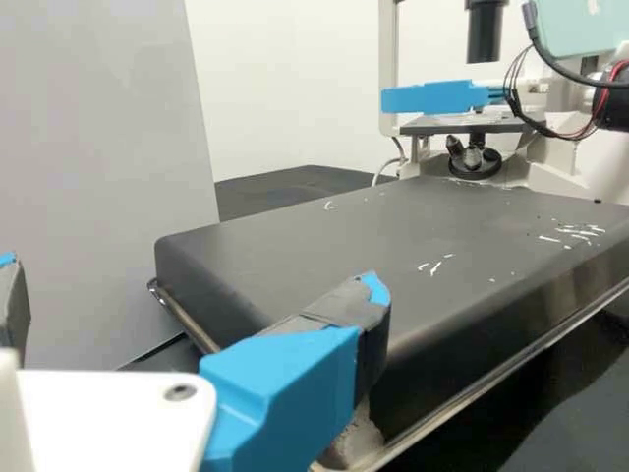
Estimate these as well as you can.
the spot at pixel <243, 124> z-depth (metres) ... 1.350
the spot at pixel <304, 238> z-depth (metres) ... 0.354
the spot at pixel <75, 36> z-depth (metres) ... 0.336
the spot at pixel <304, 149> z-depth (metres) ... 1.520
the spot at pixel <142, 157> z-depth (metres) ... 0.386
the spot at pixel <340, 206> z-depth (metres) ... 0.430
